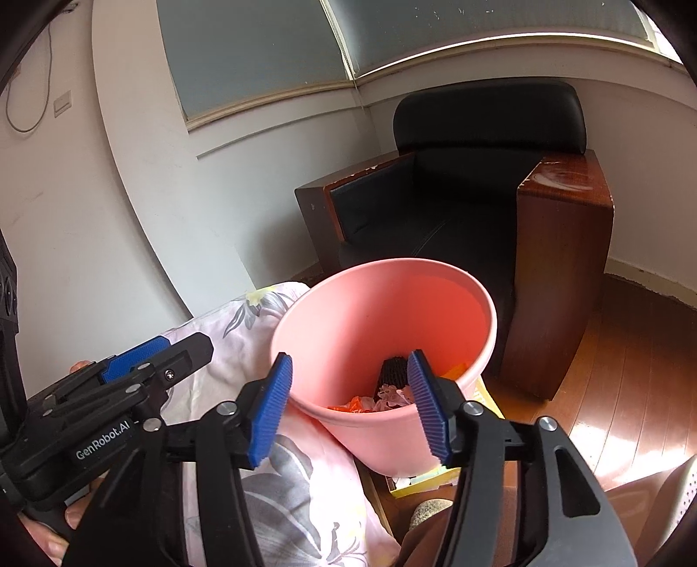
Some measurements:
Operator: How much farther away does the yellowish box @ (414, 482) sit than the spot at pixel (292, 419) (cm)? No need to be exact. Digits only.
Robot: 8
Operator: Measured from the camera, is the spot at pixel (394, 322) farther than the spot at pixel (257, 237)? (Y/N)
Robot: N
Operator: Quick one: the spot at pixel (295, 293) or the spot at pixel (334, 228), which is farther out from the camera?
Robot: spot at pixel (334, 228)
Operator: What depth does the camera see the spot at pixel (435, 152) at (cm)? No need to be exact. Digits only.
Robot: 91
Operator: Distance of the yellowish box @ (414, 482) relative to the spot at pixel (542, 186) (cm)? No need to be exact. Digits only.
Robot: 50
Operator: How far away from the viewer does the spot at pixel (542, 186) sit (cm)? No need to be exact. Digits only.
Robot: 34
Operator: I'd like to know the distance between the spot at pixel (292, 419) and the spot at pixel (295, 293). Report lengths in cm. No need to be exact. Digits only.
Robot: 24
